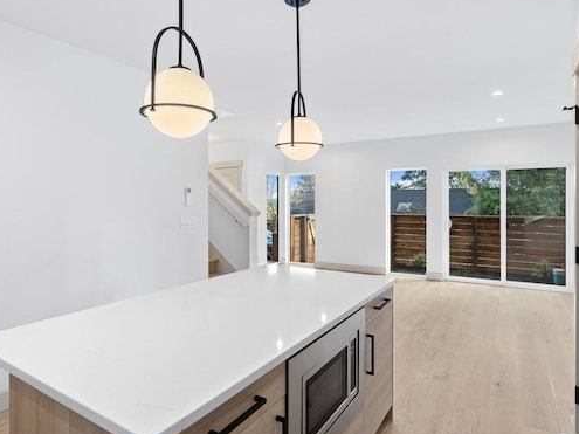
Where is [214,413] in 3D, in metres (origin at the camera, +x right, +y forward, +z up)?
(-0.19, 0.98, -0.50)

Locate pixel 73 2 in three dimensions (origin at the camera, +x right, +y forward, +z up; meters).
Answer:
(-1.28, 2.20, 1.26)

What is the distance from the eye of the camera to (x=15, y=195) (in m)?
2.45

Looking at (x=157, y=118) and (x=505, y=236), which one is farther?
(x=505, y=236)

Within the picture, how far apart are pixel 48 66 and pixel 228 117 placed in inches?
107

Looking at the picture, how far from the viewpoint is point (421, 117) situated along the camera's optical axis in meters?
5.38

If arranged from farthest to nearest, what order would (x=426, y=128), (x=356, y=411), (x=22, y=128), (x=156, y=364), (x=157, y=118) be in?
(x=426, y=128) > (x=22, y=128) > (x=356, y=411) > (x=157, y=118) > (x=156, y=364)

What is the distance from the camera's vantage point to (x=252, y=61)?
10.5 feet

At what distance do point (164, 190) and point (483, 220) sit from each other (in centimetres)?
523

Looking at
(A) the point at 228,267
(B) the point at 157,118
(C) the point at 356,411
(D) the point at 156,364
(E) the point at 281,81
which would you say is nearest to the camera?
(D) the point at 156,364

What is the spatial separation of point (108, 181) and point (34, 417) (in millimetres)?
2244

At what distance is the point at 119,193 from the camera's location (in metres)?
3.13

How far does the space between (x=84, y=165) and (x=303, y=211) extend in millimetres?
5598

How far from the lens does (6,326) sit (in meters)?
2.42

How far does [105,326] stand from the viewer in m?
1.41

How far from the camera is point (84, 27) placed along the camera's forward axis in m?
2.50

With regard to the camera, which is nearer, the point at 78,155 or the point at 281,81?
the point at 78,155

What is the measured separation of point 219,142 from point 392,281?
5406mm

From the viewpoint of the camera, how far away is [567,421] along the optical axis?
2.49 metres

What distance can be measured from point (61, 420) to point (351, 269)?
673 cm

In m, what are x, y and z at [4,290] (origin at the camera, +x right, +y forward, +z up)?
(-1.85, 2.41, -0.48)

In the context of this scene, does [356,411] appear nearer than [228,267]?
Yes

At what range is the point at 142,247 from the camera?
10.9 feet
